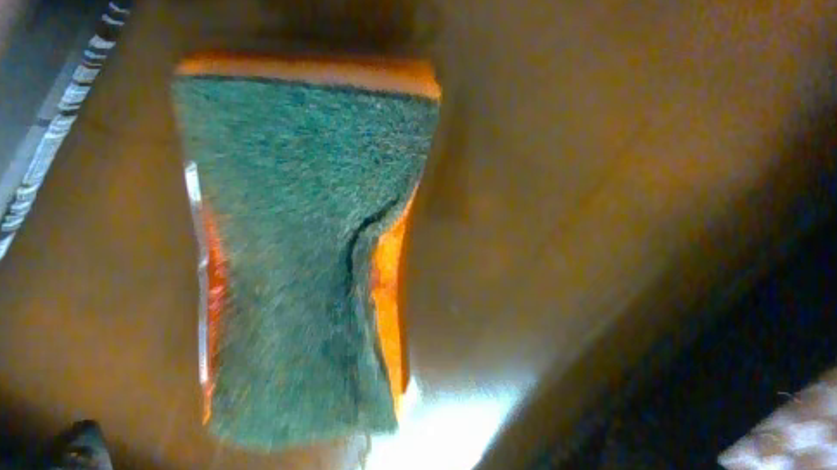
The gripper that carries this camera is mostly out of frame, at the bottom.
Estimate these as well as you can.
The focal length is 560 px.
The vertical component of the sponge at <306, 266>'s offset from the gripper axis, in the wrist image, is 0.4 inches up.
Taken left-right from the claw, the sponge at <306, 266> is located 0.5 inches to the left.
The approach-axis offset between the TCP and the sponge at <306, 266> is 2.0 inches.
